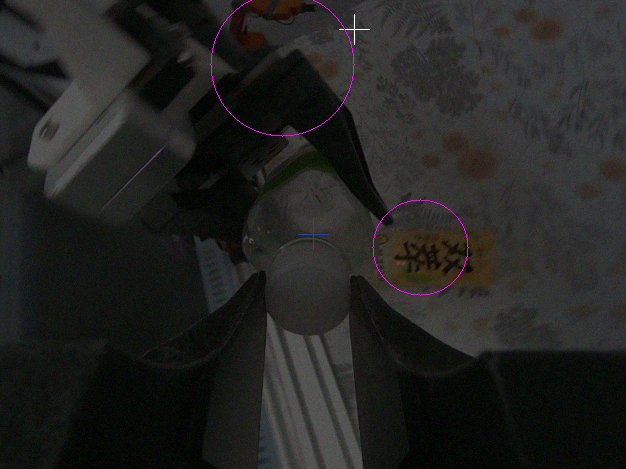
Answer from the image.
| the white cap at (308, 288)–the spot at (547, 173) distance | 418 millimeters |
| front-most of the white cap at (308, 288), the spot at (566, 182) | The white cap at (308, 288) |
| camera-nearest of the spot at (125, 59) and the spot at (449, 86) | The spot at (125, 59) |
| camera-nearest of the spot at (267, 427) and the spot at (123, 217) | The spot at (123, 217) |
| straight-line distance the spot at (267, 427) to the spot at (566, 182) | 439 millimeters |
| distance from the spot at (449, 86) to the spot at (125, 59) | 511 millimeters |
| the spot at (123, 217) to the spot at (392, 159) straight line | 431 millimeters |
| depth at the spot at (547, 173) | 441 millimeters |
